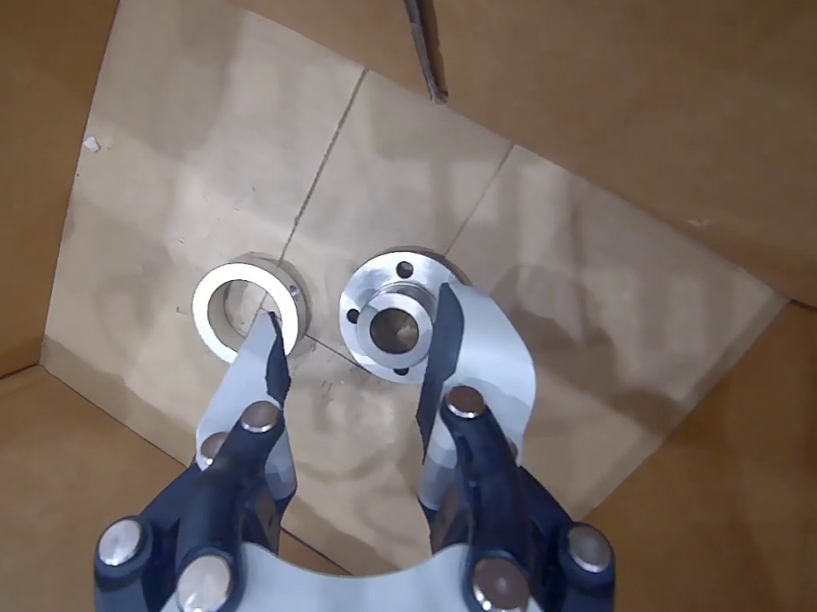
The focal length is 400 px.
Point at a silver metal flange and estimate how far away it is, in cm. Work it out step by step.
Location: (390, 297)
Edges: (368, 371), (415, 251)
Apparent size = √((415 − 368)² + (371 − 251)²) = 129 px
Real size ≈ 5.6 cm
Distance from the camera = focal length × real size ÷ apparent size = 400 × 5.6 ÷ 129 = 17.4 cm
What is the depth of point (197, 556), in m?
0.061
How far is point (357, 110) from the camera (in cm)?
15.7
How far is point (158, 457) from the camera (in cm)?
22.4
